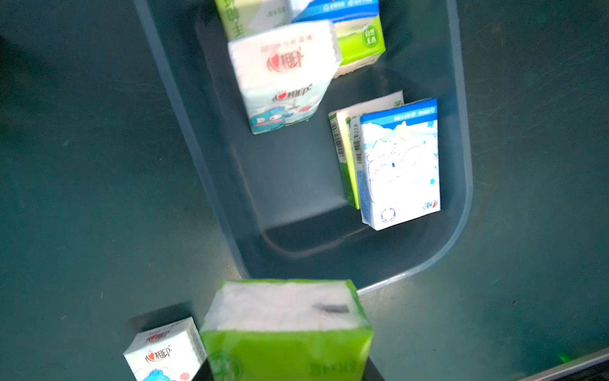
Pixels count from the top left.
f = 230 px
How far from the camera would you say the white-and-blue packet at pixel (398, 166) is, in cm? Roughly 16.2 cm
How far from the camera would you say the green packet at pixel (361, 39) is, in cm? Roughly 17.2 cm
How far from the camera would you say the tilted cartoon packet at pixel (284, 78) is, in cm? Roughly 12.1 cm
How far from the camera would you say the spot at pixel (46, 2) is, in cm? Roughly 15.6 cm
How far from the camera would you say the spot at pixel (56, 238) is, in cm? Roughly 17.4 cm
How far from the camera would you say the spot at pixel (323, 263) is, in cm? Roughly 20.6 cm
